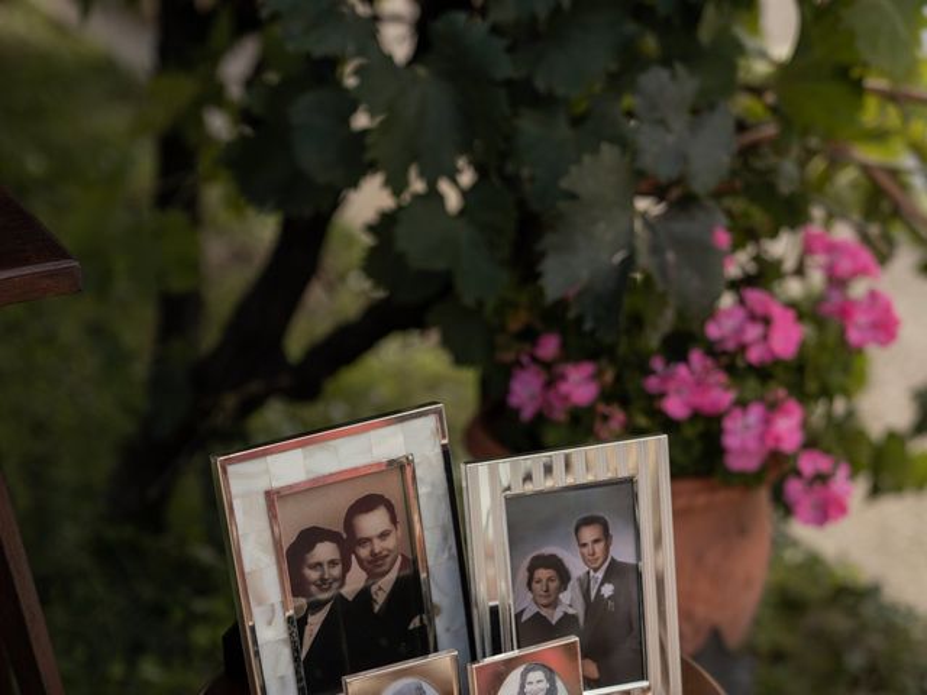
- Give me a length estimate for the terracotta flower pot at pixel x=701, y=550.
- 1.1 ft
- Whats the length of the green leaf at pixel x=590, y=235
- 0.5 ft
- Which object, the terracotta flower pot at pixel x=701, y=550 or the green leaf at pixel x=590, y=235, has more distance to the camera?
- the terracotta flower pot
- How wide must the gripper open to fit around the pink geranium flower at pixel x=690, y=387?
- 0.3 ft
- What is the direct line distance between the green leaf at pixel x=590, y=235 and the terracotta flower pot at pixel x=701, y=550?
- 1.4 ft
